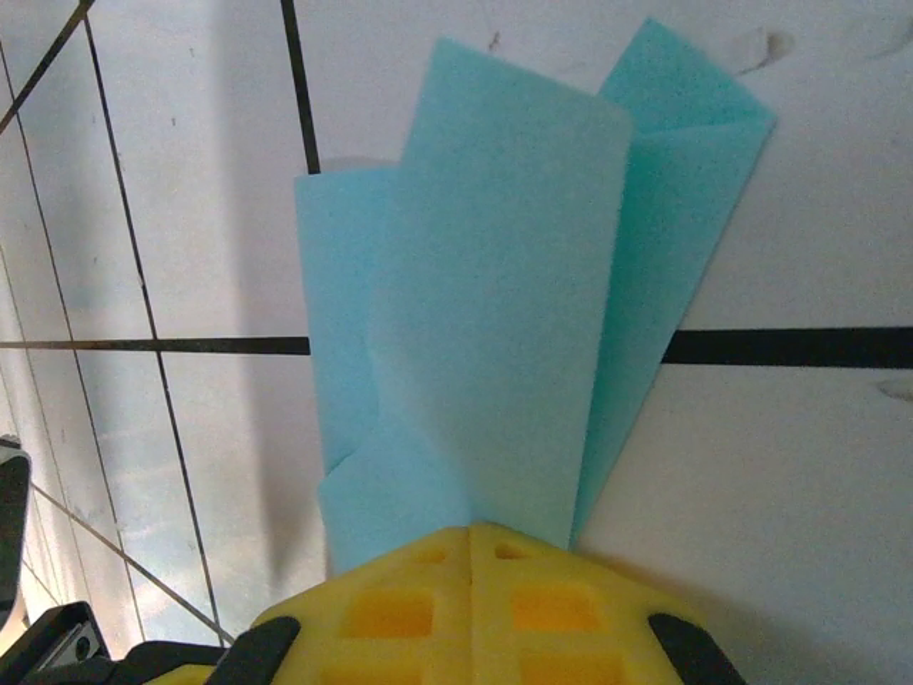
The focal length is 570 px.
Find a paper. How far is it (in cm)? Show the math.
Position in the image: (461, 264)
Edges: (527, 72), (564, 545)
Span in pixels = √((564 - 527)² + (545 - 72)²) = 474 px
True span ≈ 6.4 cm
Depth = focal length · true span / span in pixels = 570 · 6.4 / 474 = 7.7 cm
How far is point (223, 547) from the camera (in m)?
0.175
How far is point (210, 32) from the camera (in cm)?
11.9
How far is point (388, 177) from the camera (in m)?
0.090
